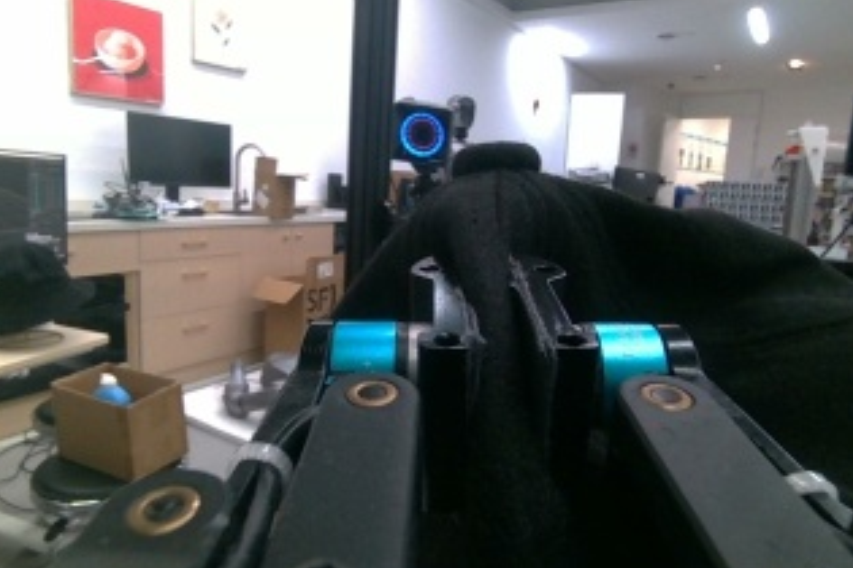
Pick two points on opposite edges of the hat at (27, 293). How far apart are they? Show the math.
Actual span ≈ 20.0 cm
Edges: (11, 244), (37, 323)
Span in the image = √((37 - 11)² + (323 - 244)²) = 83 px
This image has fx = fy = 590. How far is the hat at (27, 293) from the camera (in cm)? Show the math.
Depth = focal length · actual span / span in the image = 590 · 20.0 / 83 = 142.2 cm
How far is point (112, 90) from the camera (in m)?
2.930
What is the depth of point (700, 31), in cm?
552.8
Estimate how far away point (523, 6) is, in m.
5.828
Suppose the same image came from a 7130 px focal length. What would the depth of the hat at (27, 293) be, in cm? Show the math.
Depth = focal length · actual span / span in the image = 7130 · 20.0 / 83 = 1718.1 cm
